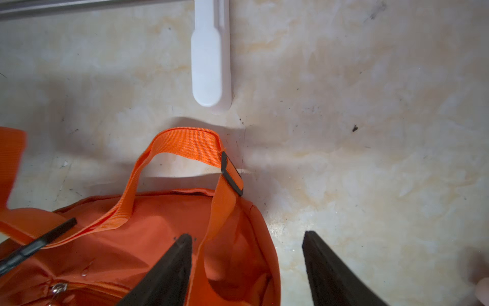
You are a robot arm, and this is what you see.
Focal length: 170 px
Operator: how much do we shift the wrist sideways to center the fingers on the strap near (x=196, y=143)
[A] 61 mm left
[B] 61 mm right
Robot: A
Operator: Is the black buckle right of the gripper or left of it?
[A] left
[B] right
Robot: A
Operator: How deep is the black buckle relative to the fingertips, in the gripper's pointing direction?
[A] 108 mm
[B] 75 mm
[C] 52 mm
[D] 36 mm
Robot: B
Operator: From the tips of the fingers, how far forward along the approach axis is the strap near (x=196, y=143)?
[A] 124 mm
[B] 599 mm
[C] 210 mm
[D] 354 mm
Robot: A
